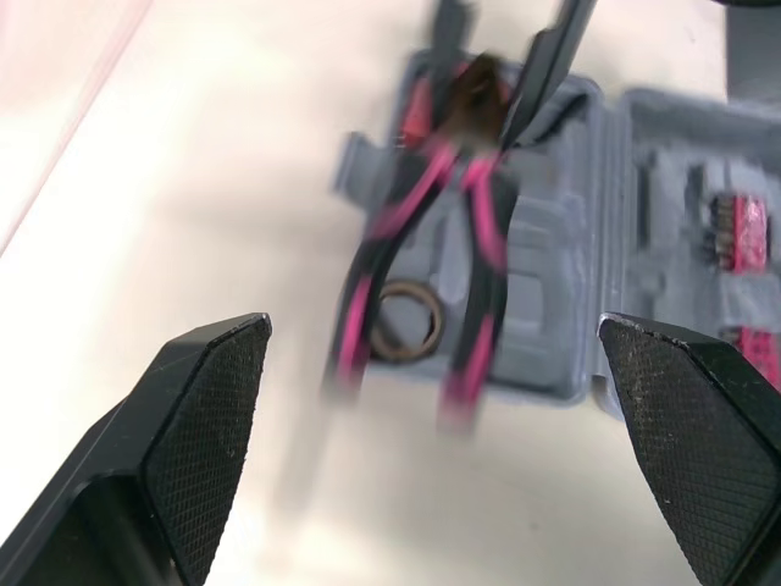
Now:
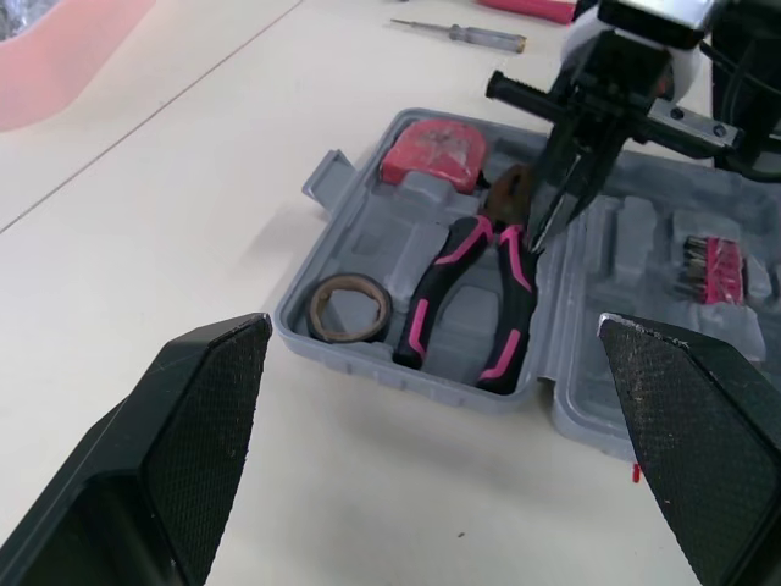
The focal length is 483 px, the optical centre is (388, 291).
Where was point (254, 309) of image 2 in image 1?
[307, 326]
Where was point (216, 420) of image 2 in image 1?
on the gripper
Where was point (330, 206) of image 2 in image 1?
[362, 202]
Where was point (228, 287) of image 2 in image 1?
[273, 303]
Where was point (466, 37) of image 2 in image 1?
out of view
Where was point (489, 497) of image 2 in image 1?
[557, 485]
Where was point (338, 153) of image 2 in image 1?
[361, 135]
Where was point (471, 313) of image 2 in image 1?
[520, 307]
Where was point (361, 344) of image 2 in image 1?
[426, 362]
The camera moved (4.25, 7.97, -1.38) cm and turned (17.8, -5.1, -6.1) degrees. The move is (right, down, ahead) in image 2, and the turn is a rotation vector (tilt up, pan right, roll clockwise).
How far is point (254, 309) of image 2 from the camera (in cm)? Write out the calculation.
Same point in image 1: (307, 326)
Lens distortion: small
Corrected for the turn = (307, 326) rotated by (-17.8, 5.1, 6.1) degrees = (335, 477)
Parallax in y = 477 - 309 = 168 px
Pixels from centre = 477 - 291 = 186 px
Depth = (focal length * move down - pixels from centre * move ahead) / parallax = (483 * 7.97 - 186 * (-1.38)) / 168 = (3849.51 - (-256.68)) / 168 = 4106.19 / 168 = 24.4 cm
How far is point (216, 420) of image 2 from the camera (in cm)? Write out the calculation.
Same point in image 1: it moves with the camera, so can't triangulate
Depth by eye ≈ 7.3 cm
